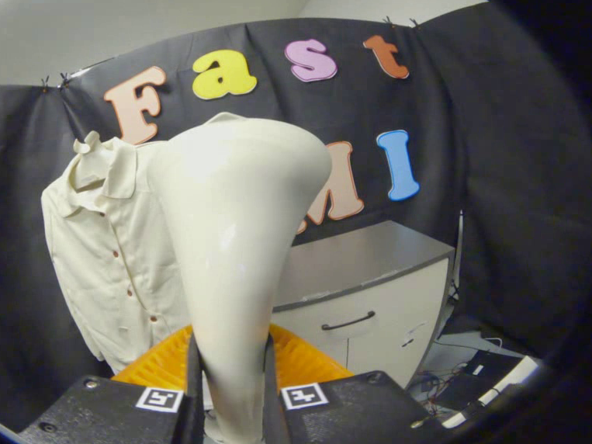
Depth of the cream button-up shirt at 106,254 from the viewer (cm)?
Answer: 39.6
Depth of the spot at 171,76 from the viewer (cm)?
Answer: 68.1
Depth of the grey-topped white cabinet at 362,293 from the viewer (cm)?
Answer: 43.9
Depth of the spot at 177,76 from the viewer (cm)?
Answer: 68.6
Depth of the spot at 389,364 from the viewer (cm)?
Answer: 50.3
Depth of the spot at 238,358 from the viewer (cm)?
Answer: 9.7
